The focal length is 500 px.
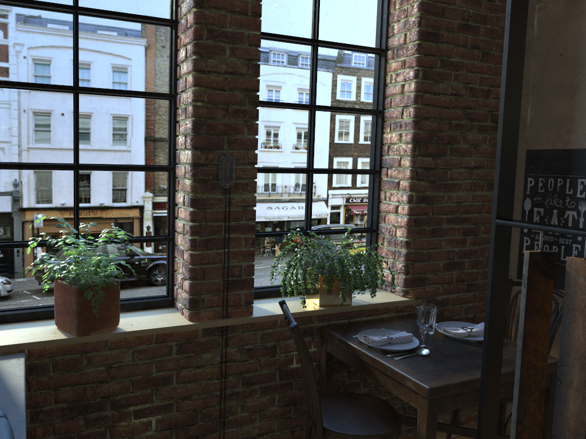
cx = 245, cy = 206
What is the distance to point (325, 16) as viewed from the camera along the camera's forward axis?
2710 millimetres

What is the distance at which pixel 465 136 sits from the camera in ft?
9.20

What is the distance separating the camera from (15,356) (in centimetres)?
189

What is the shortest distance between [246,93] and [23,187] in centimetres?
106

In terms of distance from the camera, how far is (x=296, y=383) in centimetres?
250

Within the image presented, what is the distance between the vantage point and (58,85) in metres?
2.17

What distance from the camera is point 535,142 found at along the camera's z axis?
9.43 ft

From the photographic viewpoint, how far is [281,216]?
2715mm

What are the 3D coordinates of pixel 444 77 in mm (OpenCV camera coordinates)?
(1070, -693, 2705)

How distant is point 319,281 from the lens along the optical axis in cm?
253

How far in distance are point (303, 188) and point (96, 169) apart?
1.10 meters

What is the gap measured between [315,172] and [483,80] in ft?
3.55

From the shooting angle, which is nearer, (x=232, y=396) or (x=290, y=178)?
(x=232, y=396)

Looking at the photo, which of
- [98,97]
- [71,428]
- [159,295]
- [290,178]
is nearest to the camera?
[71,428]

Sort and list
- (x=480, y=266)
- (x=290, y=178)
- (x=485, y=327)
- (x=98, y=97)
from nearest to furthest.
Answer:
(x=485, y=327) < (x=98, y=97) < (x=290, y=178) < (x=480, y=266)

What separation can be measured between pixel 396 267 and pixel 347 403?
830 mm

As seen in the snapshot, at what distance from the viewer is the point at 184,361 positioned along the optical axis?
7.38 feet

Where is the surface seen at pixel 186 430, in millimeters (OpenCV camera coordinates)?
(-264, 1014, 2285)

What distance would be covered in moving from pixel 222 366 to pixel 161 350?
32 cm

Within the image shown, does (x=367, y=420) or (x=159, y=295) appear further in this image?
(x=159, y=295)

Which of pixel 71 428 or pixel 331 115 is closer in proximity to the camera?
pixel 71 428

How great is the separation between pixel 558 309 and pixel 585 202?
58cm

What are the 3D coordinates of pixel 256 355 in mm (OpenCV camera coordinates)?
(57, 710, 2396)
